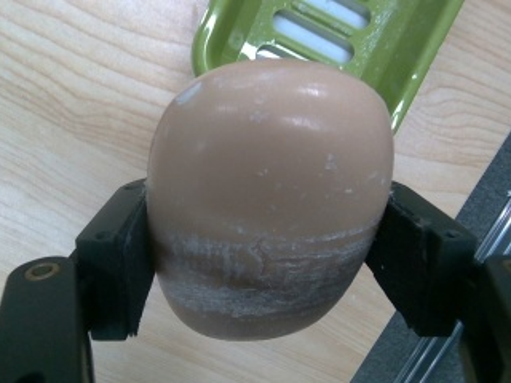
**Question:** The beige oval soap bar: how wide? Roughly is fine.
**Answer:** 6cm.

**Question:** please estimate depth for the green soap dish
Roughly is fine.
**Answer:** 17cm.

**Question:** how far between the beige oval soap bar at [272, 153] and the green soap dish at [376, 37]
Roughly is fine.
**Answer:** 13cm.

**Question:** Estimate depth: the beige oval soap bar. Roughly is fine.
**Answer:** 7cm.

